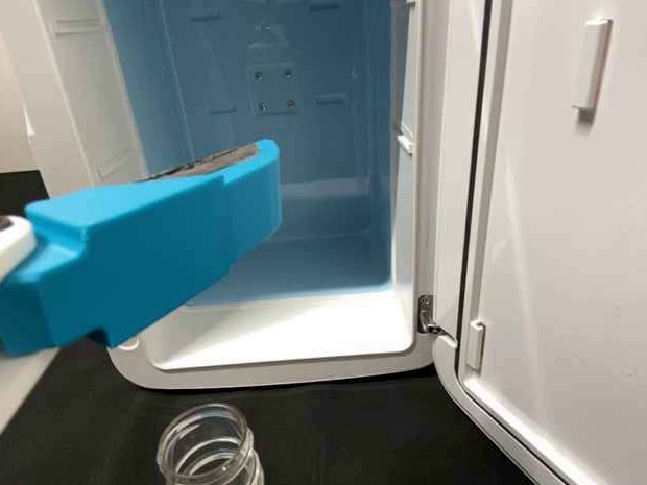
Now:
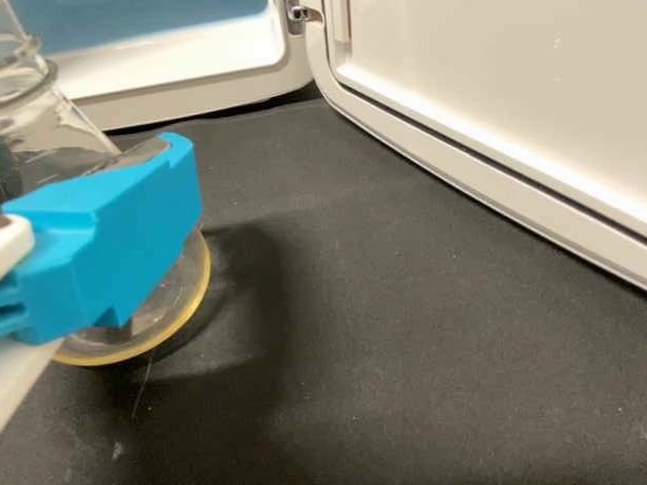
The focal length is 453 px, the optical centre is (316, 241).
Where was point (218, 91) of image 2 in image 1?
[349, 366]
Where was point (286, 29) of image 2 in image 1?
[416, 328]
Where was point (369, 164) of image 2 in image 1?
[493, 475]
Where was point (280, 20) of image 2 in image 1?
[411, 319]
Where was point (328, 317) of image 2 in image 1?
out of view
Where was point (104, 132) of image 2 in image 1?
[246, 385]
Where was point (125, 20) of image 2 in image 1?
[267, 272]
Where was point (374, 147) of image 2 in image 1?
[494, 453]
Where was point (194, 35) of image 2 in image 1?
[326, 301]
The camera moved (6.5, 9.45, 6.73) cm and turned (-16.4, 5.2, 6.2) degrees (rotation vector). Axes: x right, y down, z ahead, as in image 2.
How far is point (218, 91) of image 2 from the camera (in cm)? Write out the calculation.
In image 1: (349, 366)
Lens distortion: small
Corrected for the turn = (349, 366) rotated by (16.4, -5.2, -6.2) degrees = (313, 231)
Shift in y = 231 - 91 = 140 px
Pixels from centre = 231 - 241 = -10 px
Depth = (focal length · move down - pixels from centre · move ahead) / shift = (453 · 9.45 - (-10) · 6.73) / 140 = (4280.85 - (-67.3)) / 140 = 4348.15 / 140 = 31.1 cm
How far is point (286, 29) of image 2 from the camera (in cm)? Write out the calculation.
In image 1: (416, 328)
Lens distortion: small
Corrected for the turn = (416, 328) rotated by (16.4, -5.2, -6.2) degrees = (374, 188)
Shift in y = 188 - 29 = 159 px
Pixels from centre = 188 - 241 = -53 px
Depth = (focal length · move down - pixels from centre · move ahead) / shift = (453 · 9.45 - (-53) · 6.73) / 159 = (4280.85 - (-356.69)) / 159 = 4637.54 / 159 = 29.2 cm
